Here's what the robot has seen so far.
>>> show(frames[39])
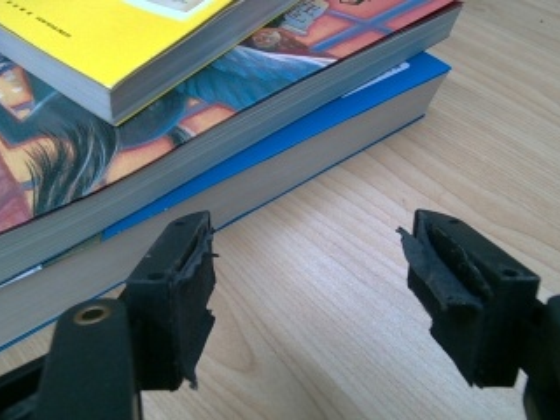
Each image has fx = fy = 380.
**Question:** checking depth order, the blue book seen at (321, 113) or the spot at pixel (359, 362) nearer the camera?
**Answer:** The closer one is the spot at pixel (359, 362).

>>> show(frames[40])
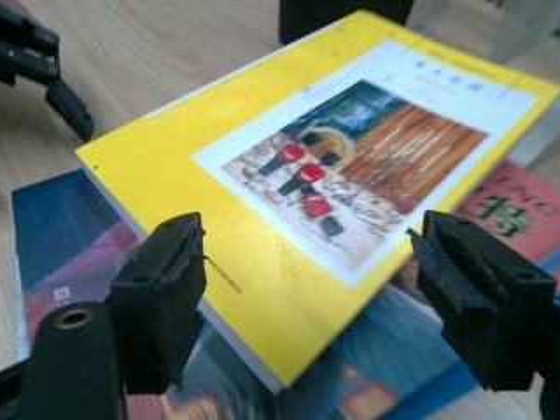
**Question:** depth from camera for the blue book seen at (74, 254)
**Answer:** It's roughly 16.2 cm from the lens.

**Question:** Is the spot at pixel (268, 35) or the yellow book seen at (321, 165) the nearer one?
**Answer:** Looks like the yellow book seen at (321, 165).

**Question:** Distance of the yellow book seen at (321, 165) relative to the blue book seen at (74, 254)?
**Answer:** Around 11.6 cm, point to point.

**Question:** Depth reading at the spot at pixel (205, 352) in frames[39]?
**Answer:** Somewhere near 13.9 cm.

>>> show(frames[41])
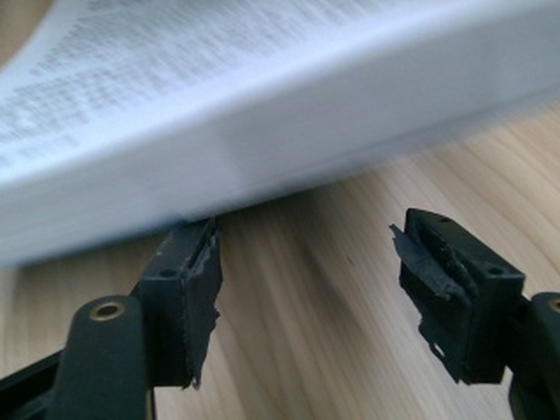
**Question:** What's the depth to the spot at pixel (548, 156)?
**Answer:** Estimated at 16.3 cm.

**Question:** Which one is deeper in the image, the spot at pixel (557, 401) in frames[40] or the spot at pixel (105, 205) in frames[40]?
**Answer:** The spot at pixel (105, 205) in frames[40] is farther.

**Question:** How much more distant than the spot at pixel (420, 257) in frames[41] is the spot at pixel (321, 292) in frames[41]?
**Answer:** Around 4.0 cm deeper.

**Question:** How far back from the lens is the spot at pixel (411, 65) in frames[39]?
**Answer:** The camera is 18.5 cm from the spot at pixel (411, 65) in frames[39].

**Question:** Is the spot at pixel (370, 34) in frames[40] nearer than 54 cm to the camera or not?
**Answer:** Yes

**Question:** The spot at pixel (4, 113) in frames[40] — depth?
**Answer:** About 28.7 cm.

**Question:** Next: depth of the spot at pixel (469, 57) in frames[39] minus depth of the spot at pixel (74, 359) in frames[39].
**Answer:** Roughly 19.4 cm farther from the camera.

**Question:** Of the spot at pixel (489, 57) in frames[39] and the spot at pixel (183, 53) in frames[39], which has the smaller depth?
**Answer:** The spot at pixel (183, 53) in frames[39] sits closer.

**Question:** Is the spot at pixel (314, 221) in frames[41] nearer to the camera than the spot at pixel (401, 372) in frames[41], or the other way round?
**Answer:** The spot at pixel (401, 372) in frames[41] is nearer.

